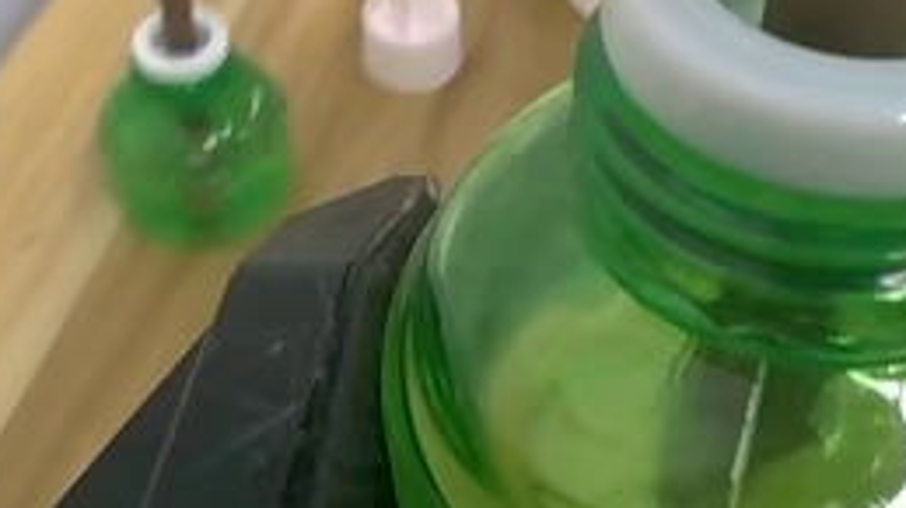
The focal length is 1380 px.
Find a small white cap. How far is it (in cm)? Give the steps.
Location: (418, 8)
Opposite edges: (362, 14), (459, 14)
Apparent span = 459 - 362 = 97 px
Actual span ≈ 2.4 cm
Distance = focal length · actual span / apparent span = 1380 · 2.4 / 97 = 34.1 cm
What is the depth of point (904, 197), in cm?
6.2
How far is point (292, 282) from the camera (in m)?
0.074
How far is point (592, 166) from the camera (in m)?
0.069
